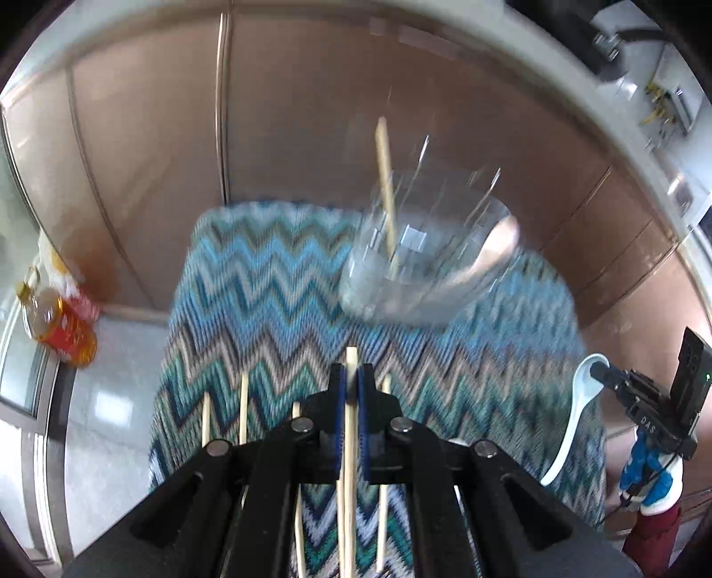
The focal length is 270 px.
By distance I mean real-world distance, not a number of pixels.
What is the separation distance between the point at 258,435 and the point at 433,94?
0.383m

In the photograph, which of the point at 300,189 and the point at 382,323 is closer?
the point at 382,323

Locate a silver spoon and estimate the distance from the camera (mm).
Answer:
(494,249), 212 mm

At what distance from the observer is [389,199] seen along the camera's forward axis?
0.203 meters

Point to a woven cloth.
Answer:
(249, 284)

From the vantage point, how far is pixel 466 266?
21.1cm

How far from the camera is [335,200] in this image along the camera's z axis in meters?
0.364

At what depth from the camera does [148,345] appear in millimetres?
627

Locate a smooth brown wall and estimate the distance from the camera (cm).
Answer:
(311, 111), 24.8 cm

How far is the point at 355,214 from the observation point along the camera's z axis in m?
0.378

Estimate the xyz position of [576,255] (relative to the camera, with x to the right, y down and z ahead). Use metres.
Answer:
(0.501, -0.098, 0.452)

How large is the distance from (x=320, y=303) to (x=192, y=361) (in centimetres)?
14.6

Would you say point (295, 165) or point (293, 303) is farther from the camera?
point (295, 165)

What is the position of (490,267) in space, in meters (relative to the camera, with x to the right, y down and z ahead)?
(0.115, -0.027, 0.207)

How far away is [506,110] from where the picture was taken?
23.0cm

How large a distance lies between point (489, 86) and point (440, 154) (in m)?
0.113

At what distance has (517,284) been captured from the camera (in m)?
0.377

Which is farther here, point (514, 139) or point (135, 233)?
point (135, 233)

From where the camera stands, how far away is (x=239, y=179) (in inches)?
12.58

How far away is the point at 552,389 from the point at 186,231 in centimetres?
61.7

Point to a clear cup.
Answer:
[422,266]
